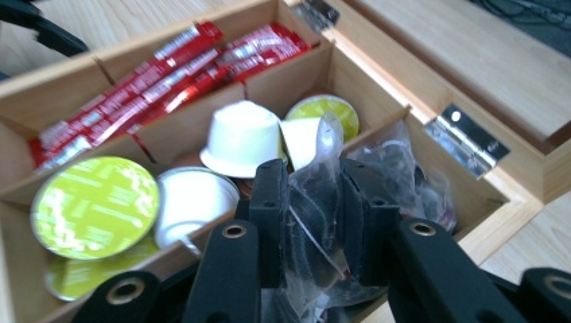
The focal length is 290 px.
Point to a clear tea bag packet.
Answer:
(317, 202)

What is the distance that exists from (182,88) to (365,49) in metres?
0.120

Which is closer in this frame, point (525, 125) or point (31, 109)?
point (525, 125)

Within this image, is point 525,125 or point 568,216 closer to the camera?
point 525,125

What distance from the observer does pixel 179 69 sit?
19.2cm

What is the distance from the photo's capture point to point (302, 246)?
0.084 m

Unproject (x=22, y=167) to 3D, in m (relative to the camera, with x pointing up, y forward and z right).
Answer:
(-0.004, 0.174, -0.157)

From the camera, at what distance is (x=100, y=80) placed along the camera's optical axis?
7.71 inches

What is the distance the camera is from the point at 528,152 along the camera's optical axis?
0.459ft

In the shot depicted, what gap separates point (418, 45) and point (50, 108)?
23.7cm

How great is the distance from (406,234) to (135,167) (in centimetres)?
13.9

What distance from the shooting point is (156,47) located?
201 millimetres

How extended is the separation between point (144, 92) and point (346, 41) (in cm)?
13.7

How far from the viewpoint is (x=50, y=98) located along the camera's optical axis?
187 mm

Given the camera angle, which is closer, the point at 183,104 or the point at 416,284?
the point at 416,284

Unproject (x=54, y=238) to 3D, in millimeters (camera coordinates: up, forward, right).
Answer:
(-35, 131, -104)

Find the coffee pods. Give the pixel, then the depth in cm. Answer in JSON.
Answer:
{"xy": [240, 137], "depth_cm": 16.1}

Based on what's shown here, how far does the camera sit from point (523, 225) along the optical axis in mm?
133

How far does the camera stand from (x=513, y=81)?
0.283 metres
